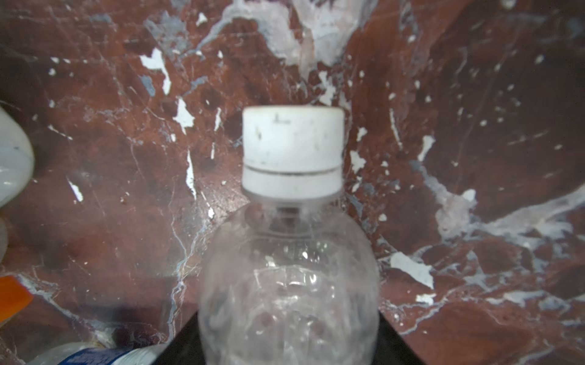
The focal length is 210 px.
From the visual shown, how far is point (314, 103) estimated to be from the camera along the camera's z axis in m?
0.087

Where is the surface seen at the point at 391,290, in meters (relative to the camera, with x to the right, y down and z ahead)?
(0.058, 0.054, 0.110)

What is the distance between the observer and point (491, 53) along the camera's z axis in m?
0.074

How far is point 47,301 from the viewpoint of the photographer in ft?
0.503

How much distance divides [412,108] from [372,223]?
0.165ft

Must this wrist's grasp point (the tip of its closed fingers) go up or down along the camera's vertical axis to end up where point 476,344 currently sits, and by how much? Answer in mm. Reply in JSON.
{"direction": "down", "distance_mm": 32}

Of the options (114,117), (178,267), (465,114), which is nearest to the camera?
(465,114)

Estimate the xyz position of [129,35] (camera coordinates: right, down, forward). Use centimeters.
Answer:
(-6.7, -6.0, 8.9)

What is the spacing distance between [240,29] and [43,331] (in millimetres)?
261

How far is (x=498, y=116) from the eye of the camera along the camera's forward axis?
0.262 feet

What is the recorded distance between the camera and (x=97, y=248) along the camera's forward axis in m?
0.130

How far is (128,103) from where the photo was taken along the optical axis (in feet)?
0.322

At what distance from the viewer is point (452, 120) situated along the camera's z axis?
0.082 meters

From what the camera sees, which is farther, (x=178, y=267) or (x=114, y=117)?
(x=178, y=267)

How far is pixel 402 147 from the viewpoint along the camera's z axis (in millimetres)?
88

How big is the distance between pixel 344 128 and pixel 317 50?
3.1 centimetres

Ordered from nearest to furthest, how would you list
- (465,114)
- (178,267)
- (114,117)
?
(465,114) < (114,117) < (178,267)

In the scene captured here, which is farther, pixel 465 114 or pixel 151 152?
pixel 151 152

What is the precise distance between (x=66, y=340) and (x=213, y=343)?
0.608ft

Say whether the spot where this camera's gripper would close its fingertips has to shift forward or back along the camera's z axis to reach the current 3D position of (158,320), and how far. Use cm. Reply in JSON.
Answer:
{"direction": "forward", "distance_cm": 4.8}

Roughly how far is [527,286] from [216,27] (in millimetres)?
180

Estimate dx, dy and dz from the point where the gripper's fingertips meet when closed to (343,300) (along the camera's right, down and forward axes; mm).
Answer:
(25, -6, -11)

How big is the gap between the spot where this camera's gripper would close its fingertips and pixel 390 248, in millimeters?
58

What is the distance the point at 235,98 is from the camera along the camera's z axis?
91 mm

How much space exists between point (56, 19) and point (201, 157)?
82 mm

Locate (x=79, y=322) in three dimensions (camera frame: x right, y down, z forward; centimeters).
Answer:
(-15.6, 9.9, 15.6)
